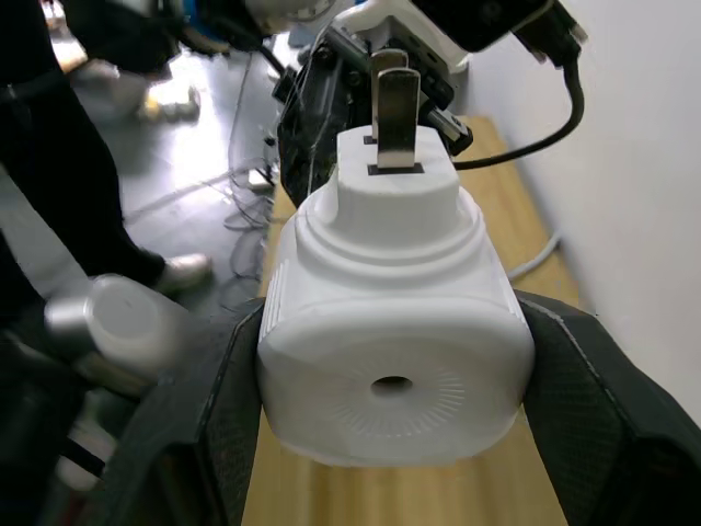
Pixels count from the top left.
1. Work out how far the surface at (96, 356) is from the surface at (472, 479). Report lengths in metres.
0.291
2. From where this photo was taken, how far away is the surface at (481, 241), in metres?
0.086
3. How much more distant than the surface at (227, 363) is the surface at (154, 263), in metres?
1.019
